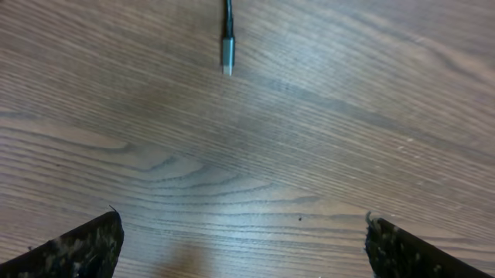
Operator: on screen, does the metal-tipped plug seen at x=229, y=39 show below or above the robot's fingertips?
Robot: above
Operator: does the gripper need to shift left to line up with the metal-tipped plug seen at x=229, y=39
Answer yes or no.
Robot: yes
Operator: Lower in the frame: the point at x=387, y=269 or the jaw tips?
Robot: the point at x=387, y=269
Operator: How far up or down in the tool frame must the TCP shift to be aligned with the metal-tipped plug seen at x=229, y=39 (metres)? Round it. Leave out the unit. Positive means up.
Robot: 0.06
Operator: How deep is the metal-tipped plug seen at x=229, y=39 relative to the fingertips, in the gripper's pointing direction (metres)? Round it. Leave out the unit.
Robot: 0.14
